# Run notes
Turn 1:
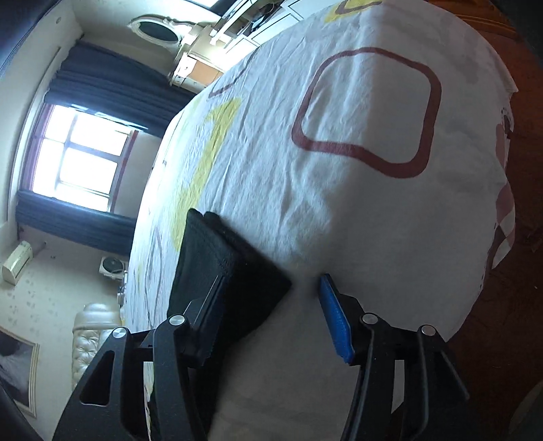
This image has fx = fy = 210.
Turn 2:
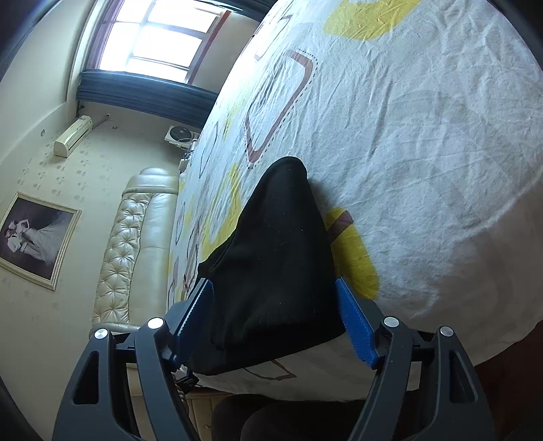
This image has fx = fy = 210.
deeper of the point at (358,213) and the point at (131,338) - the point at (358,213)
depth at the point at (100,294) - 971mm
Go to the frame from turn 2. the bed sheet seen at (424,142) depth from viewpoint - 98mm
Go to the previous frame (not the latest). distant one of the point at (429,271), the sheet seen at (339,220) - the sheet seen at (339,220)
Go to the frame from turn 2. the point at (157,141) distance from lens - 2488mm
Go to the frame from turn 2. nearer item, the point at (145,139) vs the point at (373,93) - the point at (373,93)
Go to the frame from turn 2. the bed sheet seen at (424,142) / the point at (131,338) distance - 190mm
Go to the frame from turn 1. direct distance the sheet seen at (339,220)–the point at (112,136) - 3514mm
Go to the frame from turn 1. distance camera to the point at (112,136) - 2193mm
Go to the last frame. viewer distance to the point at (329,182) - 175mm
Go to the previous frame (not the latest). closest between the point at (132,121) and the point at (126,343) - the point at (126,343)
